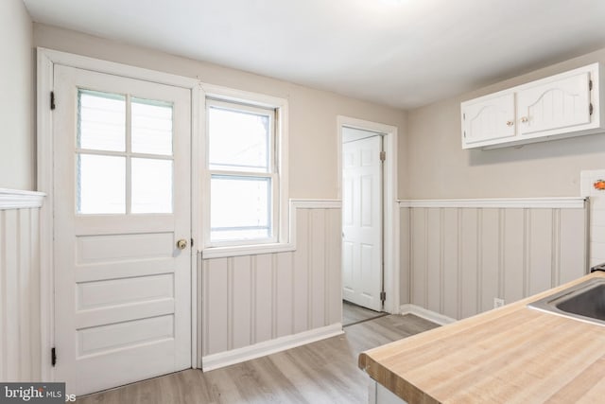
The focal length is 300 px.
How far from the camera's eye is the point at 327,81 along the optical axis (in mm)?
2625

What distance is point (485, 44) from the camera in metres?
2.01

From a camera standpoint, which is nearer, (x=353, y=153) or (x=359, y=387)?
(x=359, y=387)

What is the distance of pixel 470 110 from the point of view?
2.57 metres

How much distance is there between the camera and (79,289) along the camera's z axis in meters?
1.88

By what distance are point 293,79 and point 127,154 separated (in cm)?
142

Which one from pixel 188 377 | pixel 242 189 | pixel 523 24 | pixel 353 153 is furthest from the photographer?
pixel 353 153

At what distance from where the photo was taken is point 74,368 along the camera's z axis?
1857 millimetres

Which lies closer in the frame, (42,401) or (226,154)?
(42,401)

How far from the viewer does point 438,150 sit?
10.4 feet

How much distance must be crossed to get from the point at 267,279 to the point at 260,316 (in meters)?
0.30

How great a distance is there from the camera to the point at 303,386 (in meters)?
2.04

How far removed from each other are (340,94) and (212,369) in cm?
258

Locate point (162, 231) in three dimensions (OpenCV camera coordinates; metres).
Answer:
(-0.98, 0.20, 2.11)

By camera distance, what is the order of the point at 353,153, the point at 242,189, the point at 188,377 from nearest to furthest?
the point at 188,377 → the point at 242,189 → the point at 353,153

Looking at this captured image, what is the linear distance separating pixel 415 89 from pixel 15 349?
3.23 m

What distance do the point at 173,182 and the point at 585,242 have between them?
2956 millimetres

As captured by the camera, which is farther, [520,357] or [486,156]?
[486,156]

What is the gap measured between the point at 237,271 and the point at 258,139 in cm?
111

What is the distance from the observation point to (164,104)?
2.14m

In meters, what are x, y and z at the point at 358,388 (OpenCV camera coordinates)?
(0.37, 1.24, 2.02)

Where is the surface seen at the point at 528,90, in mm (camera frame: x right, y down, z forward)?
(1642, -809, 2195)

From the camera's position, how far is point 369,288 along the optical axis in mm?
3555
